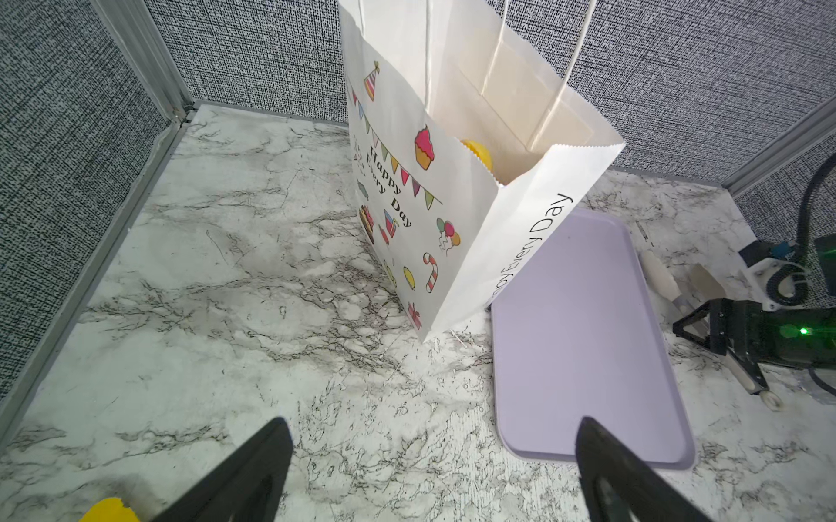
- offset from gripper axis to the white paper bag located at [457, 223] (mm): right 20, up 25
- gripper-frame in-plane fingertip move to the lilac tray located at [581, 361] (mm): right 215, down 205
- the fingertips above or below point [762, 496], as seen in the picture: above
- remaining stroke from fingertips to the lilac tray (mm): 246
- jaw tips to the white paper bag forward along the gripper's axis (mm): 125
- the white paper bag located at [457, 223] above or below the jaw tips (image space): above
